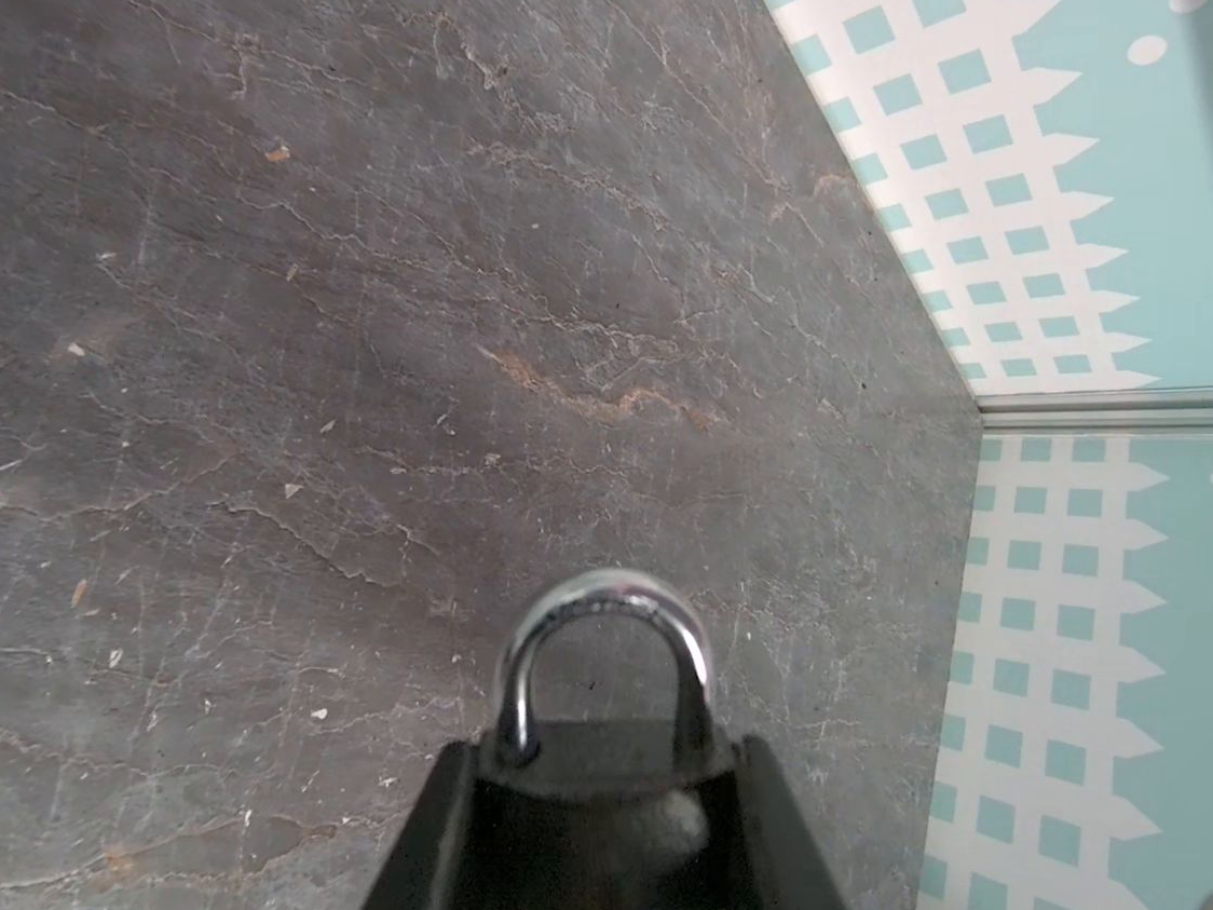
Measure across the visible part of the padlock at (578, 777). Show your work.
True size ~ 2.9 cm
Edge pixels: (476, 774), (732, 782)
Size in the image = sqrt((732 - 476)**2 + (782 - 774)**2) = 256 px
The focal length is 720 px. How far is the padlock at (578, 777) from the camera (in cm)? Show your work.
Depth = focal length * true size / size in the image = 720 * 2.9 / 256 = 8.2 cm
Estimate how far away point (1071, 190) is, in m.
0.595
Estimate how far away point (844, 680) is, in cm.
54.2
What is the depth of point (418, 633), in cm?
29.0
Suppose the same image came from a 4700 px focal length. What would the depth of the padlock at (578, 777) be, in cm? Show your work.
Depth = focal length * true size / size in the image = 4700 * 2.9 / 256 = 53.2 cm
